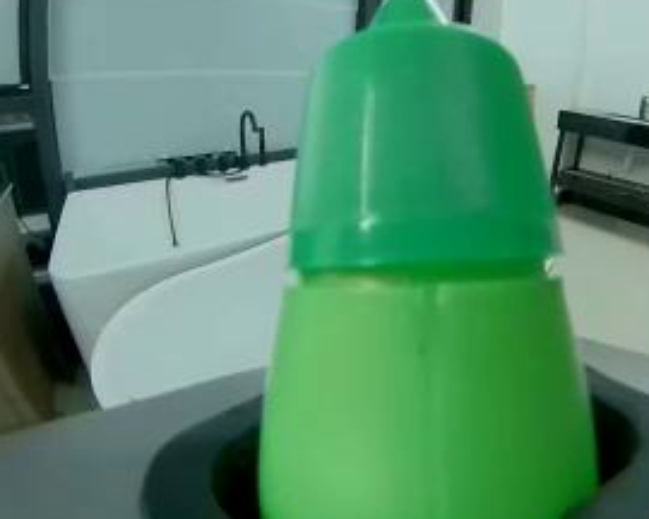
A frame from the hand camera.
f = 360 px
Operator: Point (131, 335) closer than point (147, 145)?
A. No B. Yes
Robot: B
Operator: Point (546, 58) closer than point (106, 135)?
A. Yes B. No
Robot: B
Operator: Point (205, 265) closer than point (563, 183)?
A. Yes B. No
Robot: A
Operator: What is the distance between the camera and point (611, 279)?
A. 80 cm B. 158 cm
Robot: B
Operator: Please estimate how far point (611, 279) lies from point (106, 135).
A. 173 cm B. 249 cm
Robot: B
